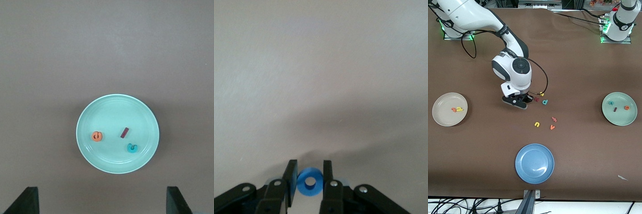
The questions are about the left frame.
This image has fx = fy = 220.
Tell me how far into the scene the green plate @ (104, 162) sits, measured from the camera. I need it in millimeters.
Roughly 551 mm from the viewpoint.
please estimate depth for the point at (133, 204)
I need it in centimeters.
It's about 57.8 cm away.
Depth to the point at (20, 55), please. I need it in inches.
Its depth is about 20.9 in.
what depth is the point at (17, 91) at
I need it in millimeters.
Looks like 548 mm.
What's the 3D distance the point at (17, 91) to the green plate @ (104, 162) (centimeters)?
~27.7 cm
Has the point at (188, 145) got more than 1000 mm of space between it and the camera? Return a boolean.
False
